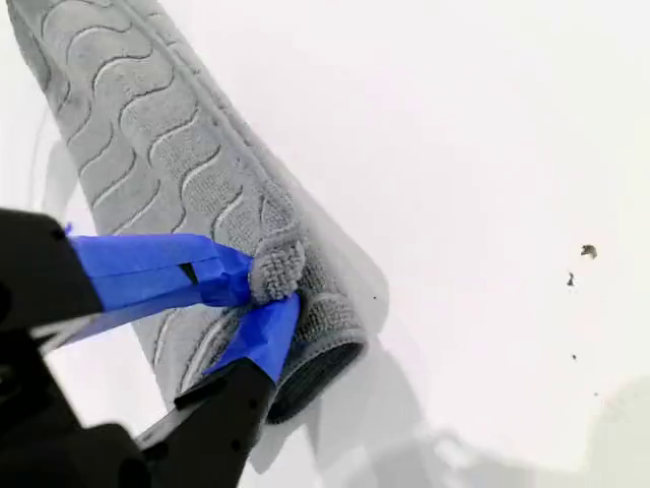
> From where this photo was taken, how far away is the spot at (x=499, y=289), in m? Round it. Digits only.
0.14
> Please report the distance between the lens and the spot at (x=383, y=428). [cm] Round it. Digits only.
16
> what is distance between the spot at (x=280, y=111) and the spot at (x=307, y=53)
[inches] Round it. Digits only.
1
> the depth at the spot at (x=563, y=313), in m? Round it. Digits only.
0.13
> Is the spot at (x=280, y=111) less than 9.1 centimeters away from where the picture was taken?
No.
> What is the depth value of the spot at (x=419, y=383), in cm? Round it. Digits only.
16
